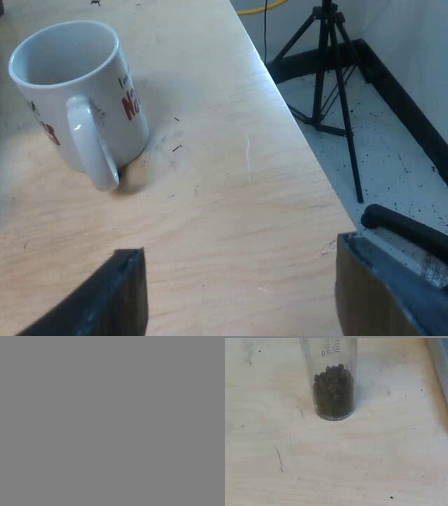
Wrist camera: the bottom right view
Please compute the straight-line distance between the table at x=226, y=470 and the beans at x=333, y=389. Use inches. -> 5in.
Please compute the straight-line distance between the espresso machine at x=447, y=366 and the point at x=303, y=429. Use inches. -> 6in.
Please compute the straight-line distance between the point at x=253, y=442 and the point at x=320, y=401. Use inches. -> 3in.
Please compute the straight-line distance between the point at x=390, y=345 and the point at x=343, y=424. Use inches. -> 5in.
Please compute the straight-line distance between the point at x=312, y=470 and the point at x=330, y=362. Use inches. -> 4in.
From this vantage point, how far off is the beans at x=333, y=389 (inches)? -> 15in.
